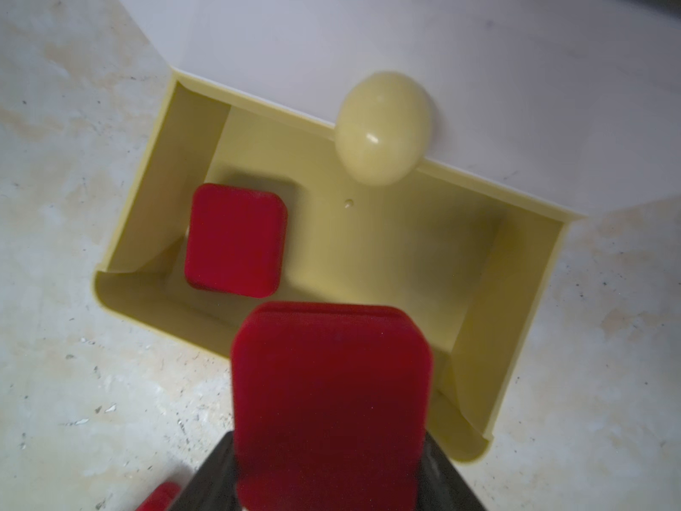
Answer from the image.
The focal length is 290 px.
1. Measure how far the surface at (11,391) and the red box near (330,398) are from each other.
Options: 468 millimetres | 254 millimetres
254 millimetres
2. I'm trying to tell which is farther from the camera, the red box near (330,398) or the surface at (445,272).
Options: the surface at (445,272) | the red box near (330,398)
the surface at (445,272)
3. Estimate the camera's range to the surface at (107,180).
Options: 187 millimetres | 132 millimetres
187 millimetres
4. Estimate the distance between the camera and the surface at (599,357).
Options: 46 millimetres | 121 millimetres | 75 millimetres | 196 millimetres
196 millimetres
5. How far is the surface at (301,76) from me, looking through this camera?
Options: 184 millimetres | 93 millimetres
93 millimetres
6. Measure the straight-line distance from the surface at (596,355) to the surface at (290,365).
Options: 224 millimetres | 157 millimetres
224 millimetres
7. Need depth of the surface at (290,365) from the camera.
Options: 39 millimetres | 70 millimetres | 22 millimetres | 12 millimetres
70 millimetres
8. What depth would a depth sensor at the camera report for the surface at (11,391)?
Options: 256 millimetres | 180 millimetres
180 millimetres
